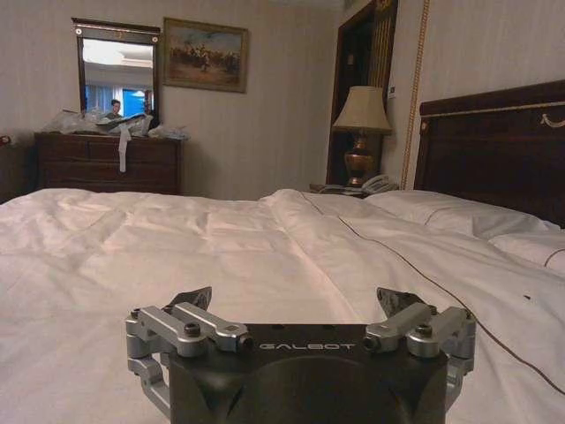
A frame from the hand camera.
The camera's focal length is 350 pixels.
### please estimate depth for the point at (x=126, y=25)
Approx. 3.22 m.

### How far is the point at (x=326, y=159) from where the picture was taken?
Approx. 3.98 m.

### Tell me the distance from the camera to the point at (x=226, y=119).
Approx. 3.65 m.

